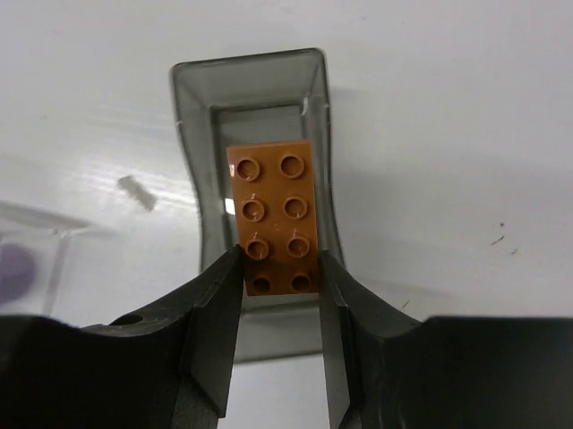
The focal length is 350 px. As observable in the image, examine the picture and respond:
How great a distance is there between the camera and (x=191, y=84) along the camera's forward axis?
186mm

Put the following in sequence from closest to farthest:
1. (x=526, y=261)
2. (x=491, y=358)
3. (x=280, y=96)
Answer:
(x=491, y=358), (x=280, y=96), (x=526, y=261)

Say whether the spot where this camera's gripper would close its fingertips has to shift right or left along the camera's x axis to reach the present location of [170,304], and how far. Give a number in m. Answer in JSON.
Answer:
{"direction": "left", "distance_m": 0.025}

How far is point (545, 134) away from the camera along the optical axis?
0.815ft

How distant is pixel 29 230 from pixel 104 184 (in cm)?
6.1

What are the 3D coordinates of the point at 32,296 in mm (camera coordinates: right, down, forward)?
(-183, 59, 242)

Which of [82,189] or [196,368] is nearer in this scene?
[196,368]

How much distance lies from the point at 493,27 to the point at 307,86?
0.478 feet

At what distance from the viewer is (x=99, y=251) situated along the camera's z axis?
0.797ft

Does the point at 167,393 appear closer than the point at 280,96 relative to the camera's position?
Yes

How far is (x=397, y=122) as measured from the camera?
24.6 centimetres

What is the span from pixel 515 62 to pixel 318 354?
0.787 feet

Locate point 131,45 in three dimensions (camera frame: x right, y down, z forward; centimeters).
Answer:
(-11.3, -11.5, 24.0)

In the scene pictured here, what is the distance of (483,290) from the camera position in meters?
0.25

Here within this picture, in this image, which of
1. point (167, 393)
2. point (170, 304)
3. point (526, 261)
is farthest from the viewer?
point (526, 261)

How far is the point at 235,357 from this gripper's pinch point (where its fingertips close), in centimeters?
7.3

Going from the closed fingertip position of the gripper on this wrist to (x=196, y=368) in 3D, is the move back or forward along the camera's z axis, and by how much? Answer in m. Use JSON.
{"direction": "back", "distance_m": 0.073}

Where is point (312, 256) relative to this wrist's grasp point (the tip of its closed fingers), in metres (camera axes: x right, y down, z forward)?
(0.013, -0.001, -0.008)

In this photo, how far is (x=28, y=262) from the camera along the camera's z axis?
242mm

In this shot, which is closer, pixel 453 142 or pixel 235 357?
pixel 235 357

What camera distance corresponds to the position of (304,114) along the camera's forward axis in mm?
243

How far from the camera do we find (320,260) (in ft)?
0.44

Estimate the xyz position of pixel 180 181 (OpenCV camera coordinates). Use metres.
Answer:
(-0.079, -0.021, 0.243)

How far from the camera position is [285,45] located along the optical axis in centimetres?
24.3

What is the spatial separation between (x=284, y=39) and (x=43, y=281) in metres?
0.24

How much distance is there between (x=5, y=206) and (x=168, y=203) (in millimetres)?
113

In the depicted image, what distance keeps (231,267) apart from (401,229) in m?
0.16
